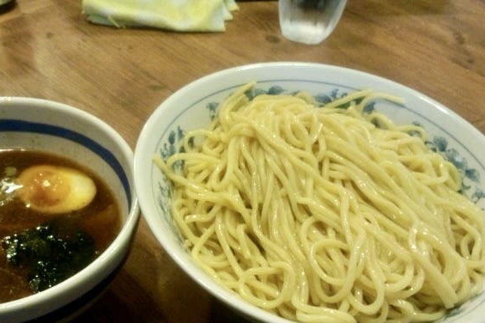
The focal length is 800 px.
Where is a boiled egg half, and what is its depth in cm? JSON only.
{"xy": [55, 188], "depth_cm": 50.0}
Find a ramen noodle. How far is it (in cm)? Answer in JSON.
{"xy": [327, 212], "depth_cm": 49.6}
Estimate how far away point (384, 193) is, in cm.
50.8
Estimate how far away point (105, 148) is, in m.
0.490
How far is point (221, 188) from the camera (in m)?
0.515
